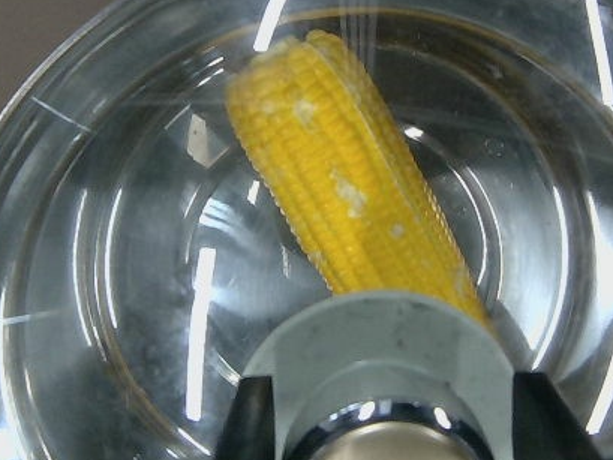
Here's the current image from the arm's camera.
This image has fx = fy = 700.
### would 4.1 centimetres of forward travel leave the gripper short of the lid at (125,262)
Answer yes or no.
Yes.

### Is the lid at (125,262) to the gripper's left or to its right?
Left.

